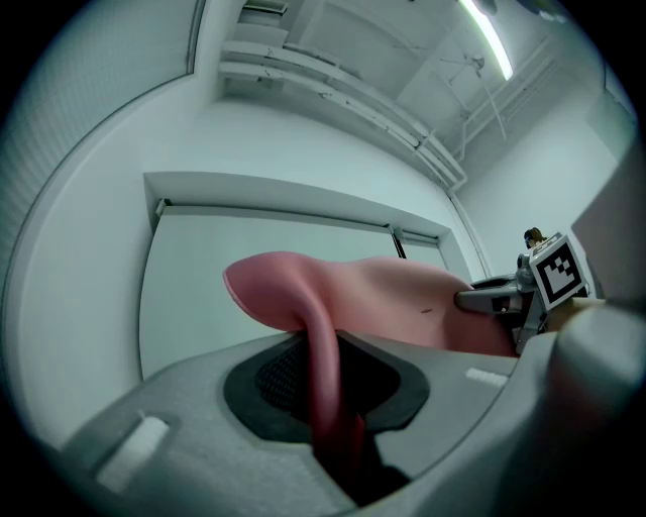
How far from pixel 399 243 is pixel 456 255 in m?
0.801

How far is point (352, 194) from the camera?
2.379 feet

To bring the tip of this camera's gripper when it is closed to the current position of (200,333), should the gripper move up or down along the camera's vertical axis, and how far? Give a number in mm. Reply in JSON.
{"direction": "down", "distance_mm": 195}

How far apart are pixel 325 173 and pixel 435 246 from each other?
1.379 metres

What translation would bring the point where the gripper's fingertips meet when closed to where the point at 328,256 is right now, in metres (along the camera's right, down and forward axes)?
(0.018, -0.050, 0.588)

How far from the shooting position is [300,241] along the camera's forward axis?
0.670 meters

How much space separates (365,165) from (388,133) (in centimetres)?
87.8

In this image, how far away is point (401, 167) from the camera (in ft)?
4.506

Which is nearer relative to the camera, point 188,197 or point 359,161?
point 188,197

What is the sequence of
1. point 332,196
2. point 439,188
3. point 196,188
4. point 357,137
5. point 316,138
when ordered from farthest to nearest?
1. point 439,188
2. point 357,137
3. point 316,138
4. point 332,196
5. point 196,188

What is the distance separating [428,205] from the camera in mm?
1211

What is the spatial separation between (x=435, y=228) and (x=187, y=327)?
1.776 metres

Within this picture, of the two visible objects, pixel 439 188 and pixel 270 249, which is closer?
pixel 270 249

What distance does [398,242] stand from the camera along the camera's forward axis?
1.090 metres

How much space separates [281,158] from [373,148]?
1101 millimetres

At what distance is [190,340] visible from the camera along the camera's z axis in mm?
356

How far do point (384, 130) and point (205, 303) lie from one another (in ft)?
6.664

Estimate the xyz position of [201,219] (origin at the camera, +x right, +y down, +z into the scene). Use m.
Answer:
(-0.499, -0.151, 0.520)

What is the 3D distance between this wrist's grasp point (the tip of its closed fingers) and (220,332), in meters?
0.493

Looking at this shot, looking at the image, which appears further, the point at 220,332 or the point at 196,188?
the point at 196,188

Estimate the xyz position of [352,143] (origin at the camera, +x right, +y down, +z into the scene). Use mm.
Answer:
(251, -947, 1099)

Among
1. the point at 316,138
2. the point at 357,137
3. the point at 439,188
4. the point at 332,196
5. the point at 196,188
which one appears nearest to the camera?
the point at 196,188

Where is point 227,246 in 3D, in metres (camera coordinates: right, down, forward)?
(-0.365, -0.036, 0.529)

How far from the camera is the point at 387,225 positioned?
3.308 ft

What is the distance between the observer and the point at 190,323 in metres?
0.377

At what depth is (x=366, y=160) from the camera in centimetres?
104.0

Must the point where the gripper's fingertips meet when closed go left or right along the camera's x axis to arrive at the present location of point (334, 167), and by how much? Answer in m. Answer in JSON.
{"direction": "right", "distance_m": 0.058}
